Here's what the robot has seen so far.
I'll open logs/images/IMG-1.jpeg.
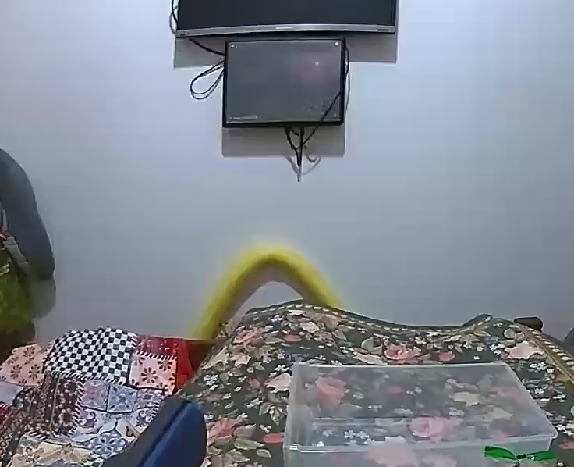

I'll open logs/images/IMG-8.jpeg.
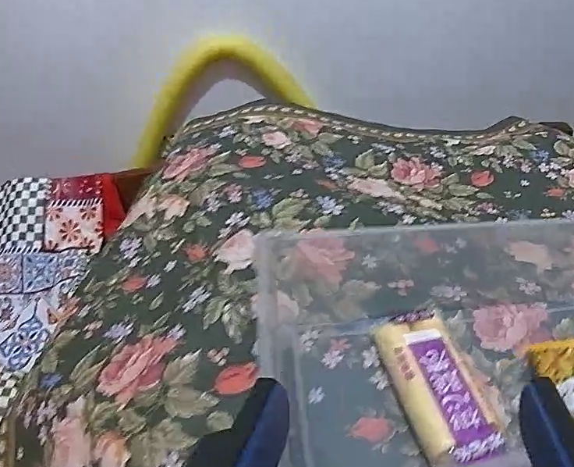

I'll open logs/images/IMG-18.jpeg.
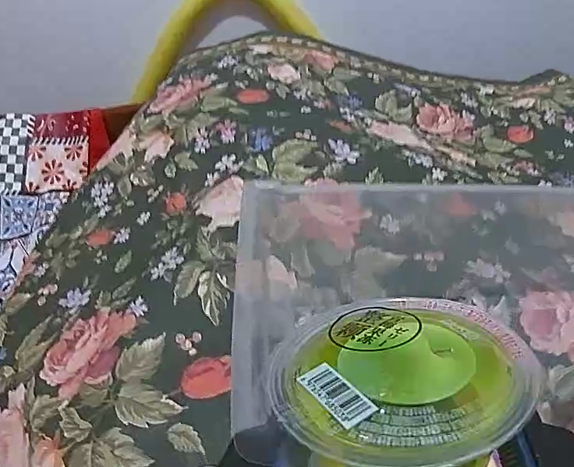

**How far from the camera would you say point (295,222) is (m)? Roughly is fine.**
0.2 m

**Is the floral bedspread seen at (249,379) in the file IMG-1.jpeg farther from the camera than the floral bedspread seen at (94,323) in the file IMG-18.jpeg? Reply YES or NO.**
YES

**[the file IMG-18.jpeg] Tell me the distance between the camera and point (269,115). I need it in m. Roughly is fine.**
0.4 m

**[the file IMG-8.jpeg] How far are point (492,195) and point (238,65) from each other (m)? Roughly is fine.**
1.0 m

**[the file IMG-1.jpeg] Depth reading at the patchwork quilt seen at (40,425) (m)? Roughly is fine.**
0.8 m

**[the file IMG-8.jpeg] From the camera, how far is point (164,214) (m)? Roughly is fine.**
0.5 m

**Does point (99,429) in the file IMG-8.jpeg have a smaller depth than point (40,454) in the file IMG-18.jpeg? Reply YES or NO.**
NO

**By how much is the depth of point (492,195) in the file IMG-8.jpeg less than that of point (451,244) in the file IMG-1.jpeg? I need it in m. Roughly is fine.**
1.2 m

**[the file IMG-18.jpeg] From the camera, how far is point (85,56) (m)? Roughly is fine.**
1.2 m

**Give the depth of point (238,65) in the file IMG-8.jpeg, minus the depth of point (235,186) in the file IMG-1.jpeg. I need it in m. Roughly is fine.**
-0.3 m

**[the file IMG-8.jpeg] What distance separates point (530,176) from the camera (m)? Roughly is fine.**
0.5 m

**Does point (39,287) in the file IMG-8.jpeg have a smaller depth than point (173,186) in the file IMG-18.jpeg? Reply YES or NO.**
NO

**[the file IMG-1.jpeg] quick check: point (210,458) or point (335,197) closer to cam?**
Point (210,458)

